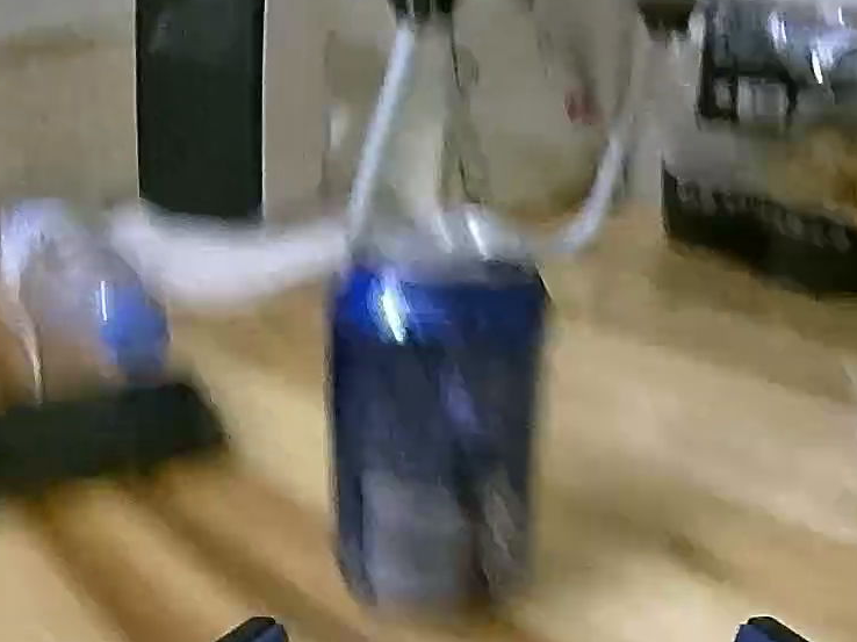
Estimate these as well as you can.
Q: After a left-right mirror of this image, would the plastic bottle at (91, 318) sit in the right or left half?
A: right
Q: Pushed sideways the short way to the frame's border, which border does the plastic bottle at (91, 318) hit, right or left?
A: left
